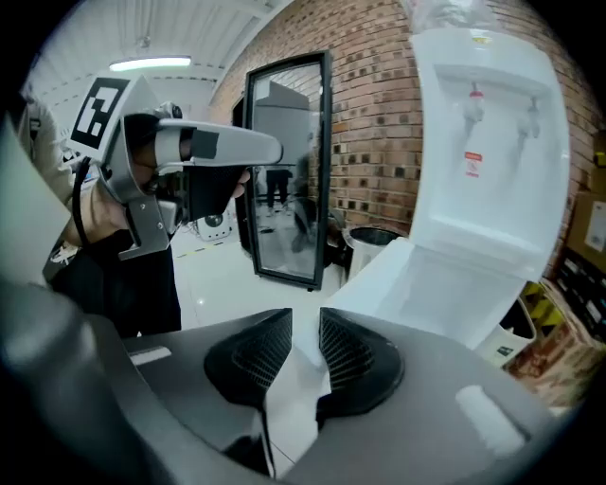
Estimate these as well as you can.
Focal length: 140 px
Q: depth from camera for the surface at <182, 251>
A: 111.1 cm.
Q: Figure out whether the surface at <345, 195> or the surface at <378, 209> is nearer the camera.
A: The surface at <378, 209>.
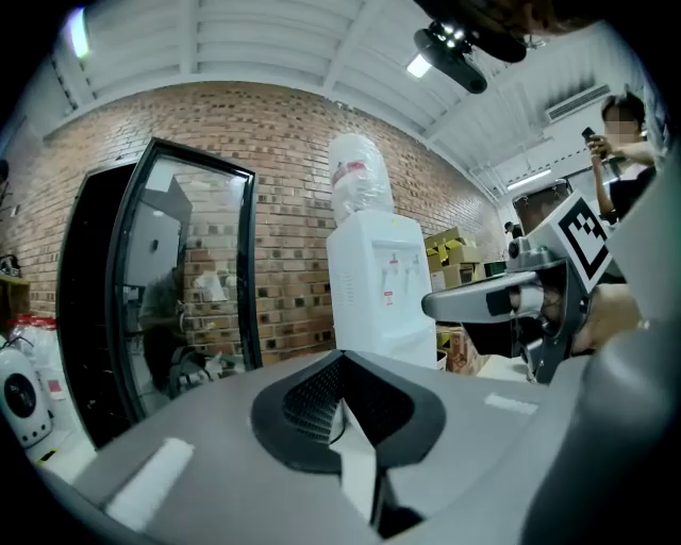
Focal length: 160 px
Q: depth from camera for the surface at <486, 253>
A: 210.5 cm.
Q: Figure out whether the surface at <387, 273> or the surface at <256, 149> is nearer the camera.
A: The surface at <387, 273>.
